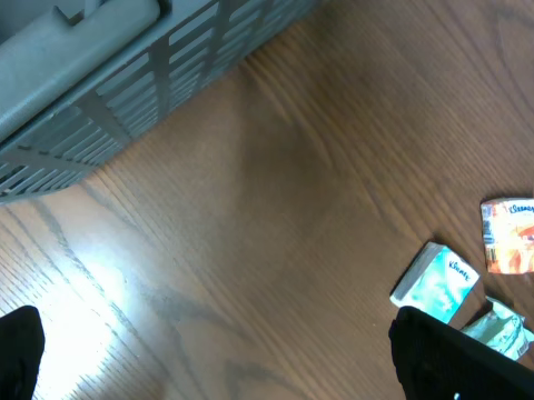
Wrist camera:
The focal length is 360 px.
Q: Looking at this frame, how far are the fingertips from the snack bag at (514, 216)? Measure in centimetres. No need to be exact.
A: 39
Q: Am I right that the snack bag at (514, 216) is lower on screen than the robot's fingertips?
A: No.
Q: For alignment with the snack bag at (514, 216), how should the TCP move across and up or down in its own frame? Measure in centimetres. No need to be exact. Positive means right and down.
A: (30, 10)
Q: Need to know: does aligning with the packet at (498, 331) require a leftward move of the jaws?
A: No.
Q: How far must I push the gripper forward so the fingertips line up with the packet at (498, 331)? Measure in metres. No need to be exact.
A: 0.21
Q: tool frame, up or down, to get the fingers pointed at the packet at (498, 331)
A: down
